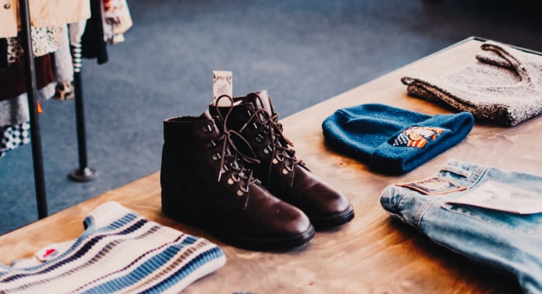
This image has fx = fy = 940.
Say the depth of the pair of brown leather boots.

1.52 metres.

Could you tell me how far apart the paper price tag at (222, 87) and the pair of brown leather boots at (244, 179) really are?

0.16 metres.

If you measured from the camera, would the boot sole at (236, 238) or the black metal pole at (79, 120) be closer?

The boot sole.

